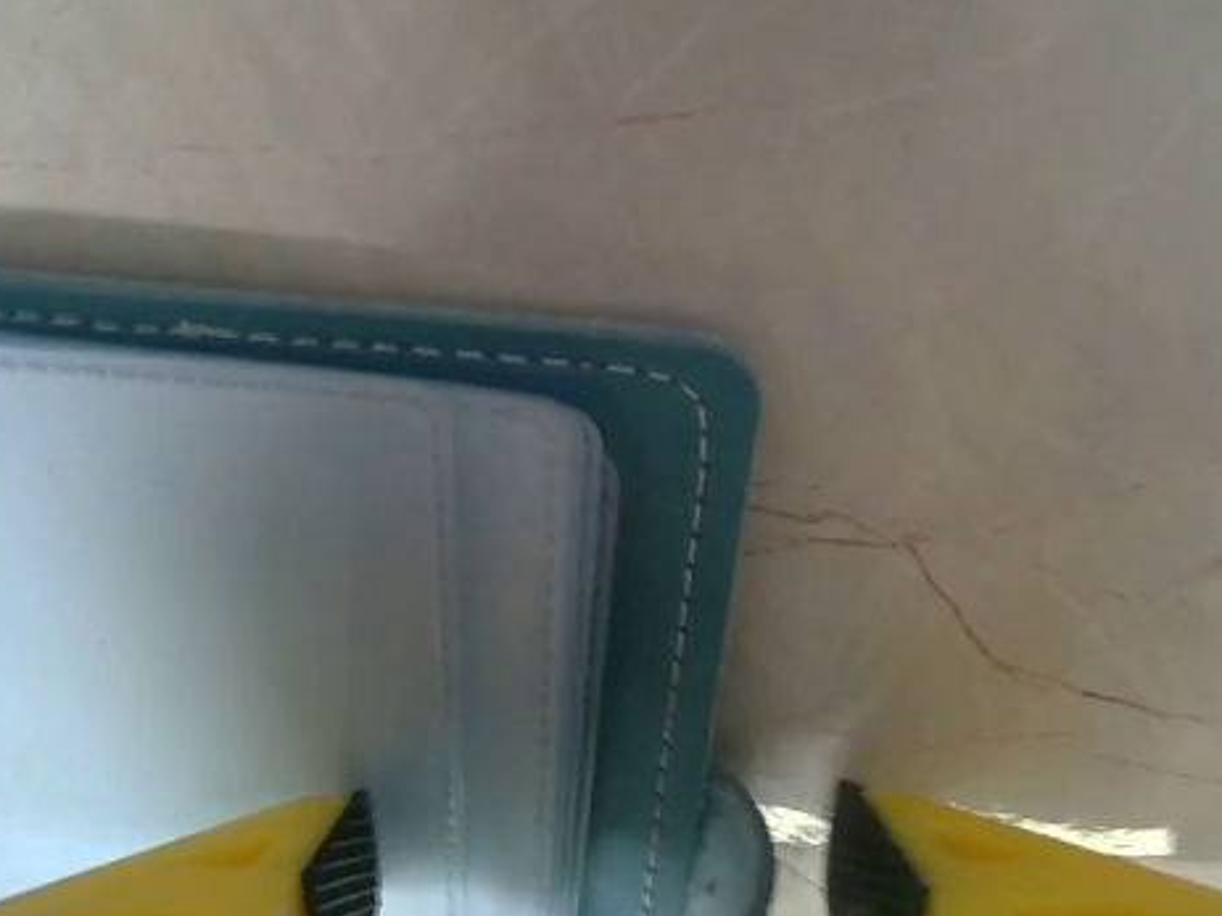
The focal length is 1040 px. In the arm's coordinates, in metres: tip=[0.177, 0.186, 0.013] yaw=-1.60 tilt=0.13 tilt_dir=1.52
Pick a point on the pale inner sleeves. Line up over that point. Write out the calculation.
Pale inner sleeves: at (151, 613)
Going straight down, the gripper lands at: (607, 804)
Offset right in the picture ≈ -0.041 m
Offset up in the picture ≈ 0.019 m
Picture right, in the arm's axes = (cos(yaw), sin(yaw)) = (cos(-1.60), sin(-1.60)) = (-0.029, -1.000)
Picture up, in the arm's axes = (-sin(yaw), cos(yaw)) = (1.000, -0.029)
Move = offset right * picture right + offset up * picture up = -0.041 * (-0.029, -1.000) + 0.019 * (1.000, -0.029) = (0.020, 0.040) m
Goal = tip + move = (0.177, 0.186) + (0.020, 0.040) = (0.197, 0.226) m
Length of the move = sqrt(0.020^2 + 0.040^2) = 0.045 m
Lined up already (within 0.02 m)? 0.045 >= 0.02, so no
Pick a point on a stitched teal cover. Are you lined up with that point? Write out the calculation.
Stitched teal cover: at (679, 613)
Going straight down, the gripper lands at: (607, 804)
Offset right in the picture ≈ 0.006 m
Offset up in the picture ≈ 0.022 m
Picture right, in the arm's axes = (cos(yaw), sin(yaw)) = (cos(-1.60), sin(-1.60)) = (-0.029, -1.000)
Picture up, in the arm's axes = (-sin(yaw), cos(yaw)) = (1.000, -0.029)
Move = offset right * picture right + offset up * picture up = 0.006 * (-0.029, -1.000) + 0.022 * (1.000, -0.029) = (0.022, -0.007) m
Goal = tip + move = (0.177, 0.186) + (0.022, -0.007) = (0.199, 0.179) m
Length of the move = sqrt(0.022^2 + (-0.007)^2) = 0.023 m
Lined up (within 0.02 m)? 0.023 >= 0.02, so no
